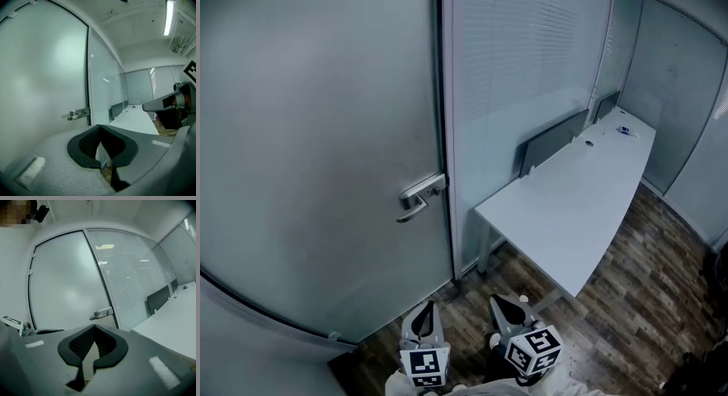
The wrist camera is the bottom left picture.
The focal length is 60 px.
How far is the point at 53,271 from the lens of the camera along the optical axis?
49.5 centimetres

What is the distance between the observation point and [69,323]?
1.550 feet

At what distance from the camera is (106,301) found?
0.537m

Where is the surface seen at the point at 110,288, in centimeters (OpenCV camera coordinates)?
(11.3, -9.1, 52.9)

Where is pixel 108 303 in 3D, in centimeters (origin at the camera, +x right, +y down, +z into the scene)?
(10.3, 5.6, 53.7)

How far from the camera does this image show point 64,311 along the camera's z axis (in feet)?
1.564

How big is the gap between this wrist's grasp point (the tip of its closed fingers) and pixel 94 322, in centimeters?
43.2

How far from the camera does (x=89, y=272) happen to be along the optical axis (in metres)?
0.545

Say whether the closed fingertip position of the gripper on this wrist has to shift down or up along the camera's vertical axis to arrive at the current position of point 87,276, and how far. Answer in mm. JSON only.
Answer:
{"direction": "up", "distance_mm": 263}

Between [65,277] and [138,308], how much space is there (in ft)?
2.728

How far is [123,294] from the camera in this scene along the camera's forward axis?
22.04 inches

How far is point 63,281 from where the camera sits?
19.78 inches

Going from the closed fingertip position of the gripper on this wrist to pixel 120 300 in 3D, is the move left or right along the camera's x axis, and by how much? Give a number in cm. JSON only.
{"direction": "right", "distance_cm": 22.7}

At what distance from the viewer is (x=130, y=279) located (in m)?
0.591

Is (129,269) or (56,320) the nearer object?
(56,320)

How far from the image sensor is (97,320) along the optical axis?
50.9 cm

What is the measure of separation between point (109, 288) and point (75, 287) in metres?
0.319

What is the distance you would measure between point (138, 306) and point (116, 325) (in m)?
0.316

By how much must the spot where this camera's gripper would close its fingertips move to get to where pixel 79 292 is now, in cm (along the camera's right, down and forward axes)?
(-15.4, -10.2, 40.7)

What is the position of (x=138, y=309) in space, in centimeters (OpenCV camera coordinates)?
(44.7, 12.6, 56.8)

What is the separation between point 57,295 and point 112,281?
21.84 inches

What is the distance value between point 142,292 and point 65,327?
0.916m

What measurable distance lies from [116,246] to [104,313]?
0.910 metres

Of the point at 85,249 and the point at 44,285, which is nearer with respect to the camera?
the point at 44,285

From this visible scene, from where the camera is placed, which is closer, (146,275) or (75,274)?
(75,274)
